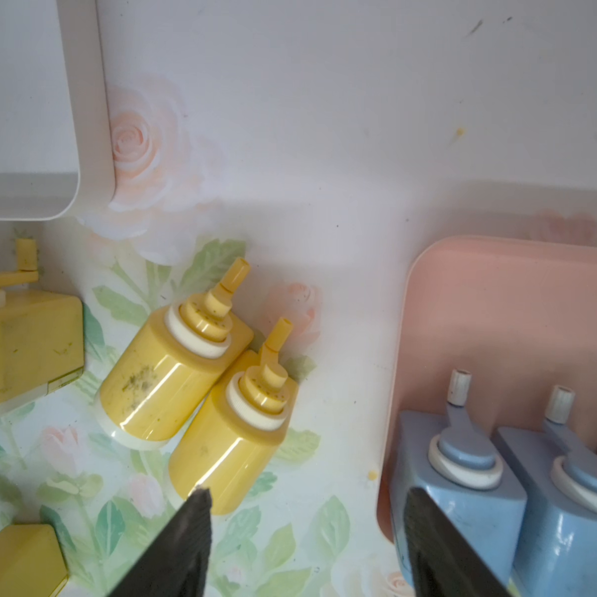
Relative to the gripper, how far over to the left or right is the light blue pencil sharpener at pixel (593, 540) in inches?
Right 5 inches.
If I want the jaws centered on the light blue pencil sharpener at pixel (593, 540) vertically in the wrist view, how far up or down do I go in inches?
Down 3 inches.
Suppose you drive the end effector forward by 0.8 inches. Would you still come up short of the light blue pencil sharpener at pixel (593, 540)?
Yep.
